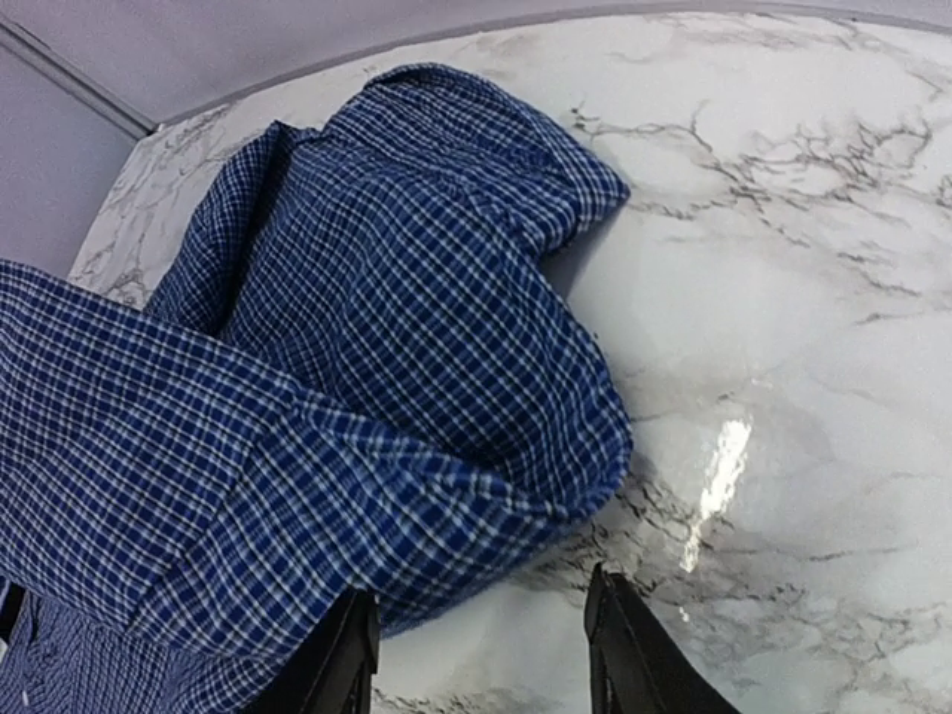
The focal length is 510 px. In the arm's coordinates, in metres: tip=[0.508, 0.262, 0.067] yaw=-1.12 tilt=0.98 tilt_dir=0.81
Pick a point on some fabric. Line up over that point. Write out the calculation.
Fabric: at (259, 457)
Where the gripper would land: (554, 600)
Offset right in the image: about -0.078 m
Offset up in the image: about 0.043 m
Image right, in the arm's axes = (cos(yaw), sin(yaw)) = (cos(-1.12), sin(-1.12)) = (0.436, -0.900)
Image up, in the arm's axes = (-sin(yaw), cos(yaw)) = (0.900, 0.436)
Move = offset right * image right + offset up * image up = -0.078 * (0.436, -0.900) + 0.043 * (0.900, 0.436) = (0.005, 0.089) m
Target = tip + move = (0.508, 0.262) + (0.005, 0.089) = (0.513, 0.351) m
Length of the move = sqrt(0.005^2 + 0.089^2) = 0.089 m
Lined up already (within 0.02 m)? 0.089 >= 0.02, so no
